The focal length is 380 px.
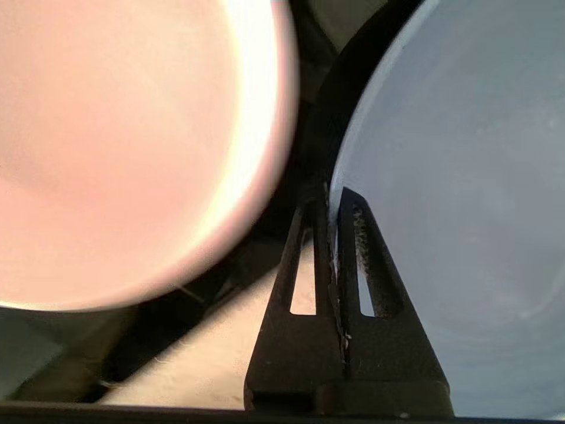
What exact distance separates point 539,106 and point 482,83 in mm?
30

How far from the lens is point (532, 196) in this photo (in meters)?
0.17

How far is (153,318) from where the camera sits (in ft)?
0.58

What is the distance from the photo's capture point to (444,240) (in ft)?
0.57

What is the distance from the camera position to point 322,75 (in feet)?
0.52

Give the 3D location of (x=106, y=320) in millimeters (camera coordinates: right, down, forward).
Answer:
(-79, 49, 173)

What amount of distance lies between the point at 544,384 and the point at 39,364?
24.3 centimetres

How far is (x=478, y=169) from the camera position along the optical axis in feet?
0.54

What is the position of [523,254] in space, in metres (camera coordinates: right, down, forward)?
(0.119, 0.021, 0.184)

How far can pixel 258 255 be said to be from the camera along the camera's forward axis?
0.18m

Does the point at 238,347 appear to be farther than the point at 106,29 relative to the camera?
Yes

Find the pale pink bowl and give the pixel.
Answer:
(77, 141)

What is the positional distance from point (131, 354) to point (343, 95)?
15.2cm

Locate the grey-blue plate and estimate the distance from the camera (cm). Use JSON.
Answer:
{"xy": [500, 206], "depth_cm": 17.4}

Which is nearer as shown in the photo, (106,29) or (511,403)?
(106,29)

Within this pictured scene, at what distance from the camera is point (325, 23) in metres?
0.15

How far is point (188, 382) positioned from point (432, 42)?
0.18m

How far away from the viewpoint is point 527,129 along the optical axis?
0.16 metres

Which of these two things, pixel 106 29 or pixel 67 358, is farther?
pixel 67 358
